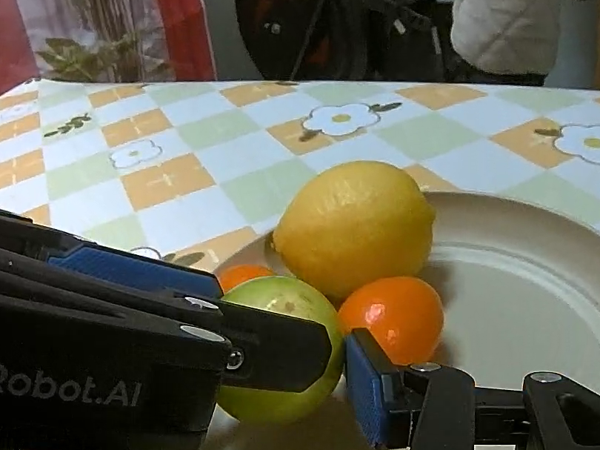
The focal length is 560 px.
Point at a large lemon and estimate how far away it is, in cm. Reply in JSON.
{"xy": [355, 225], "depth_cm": 20.4}
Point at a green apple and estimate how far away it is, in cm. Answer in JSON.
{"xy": [281, 295], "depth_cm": 14.6}
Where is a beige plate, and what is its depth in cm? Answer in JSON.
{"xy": [537, 291], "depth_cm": 21.0}
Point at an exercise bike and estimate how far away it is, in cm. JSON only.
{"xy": [323, 4], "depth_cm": 116.9}
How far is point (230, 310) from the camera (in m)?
0.118
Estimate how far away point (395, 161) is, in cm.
33.2
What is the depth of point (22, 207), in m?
0.369
